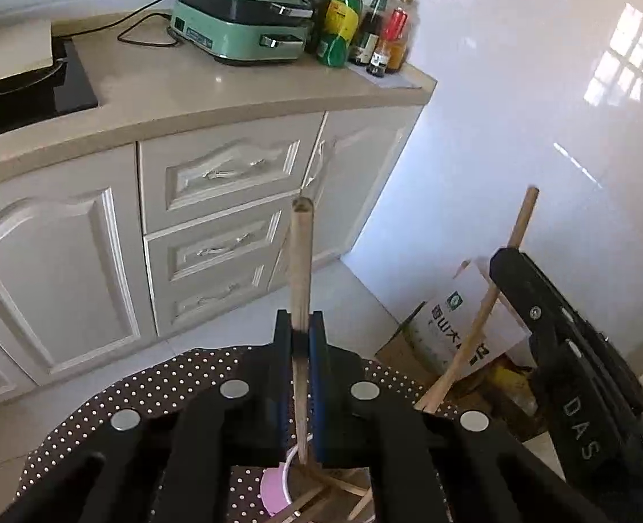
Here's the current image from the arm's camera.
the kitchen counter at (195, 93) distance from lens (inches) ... 20.6
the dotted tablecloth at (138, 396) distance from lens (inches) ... 11.5
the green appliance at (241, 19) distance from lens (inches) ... 21.7
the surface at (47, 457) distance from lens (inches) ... 8.4
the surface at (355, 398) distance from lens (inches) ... 3.1
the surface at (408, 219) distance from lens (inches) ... 45.0
